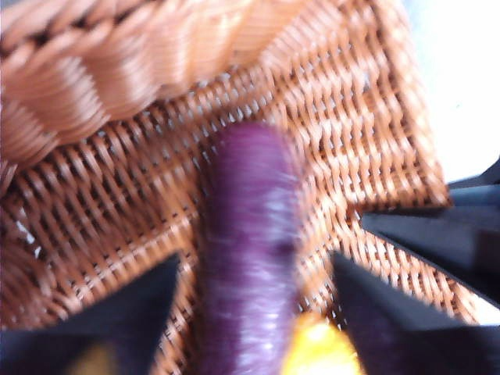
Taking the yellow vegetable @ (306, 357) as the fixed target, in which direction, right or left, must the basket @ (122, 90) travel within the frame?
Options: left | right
right
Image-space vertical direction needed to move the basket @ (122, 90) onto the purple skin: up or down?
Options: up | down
down
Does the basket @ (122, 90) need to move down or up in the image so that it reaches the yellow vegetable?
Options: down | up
down
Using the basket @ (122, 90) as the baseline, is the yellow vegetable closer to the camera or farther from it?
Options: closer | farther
closer
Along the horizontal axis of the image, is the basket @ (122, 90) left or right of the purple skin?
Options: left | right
left
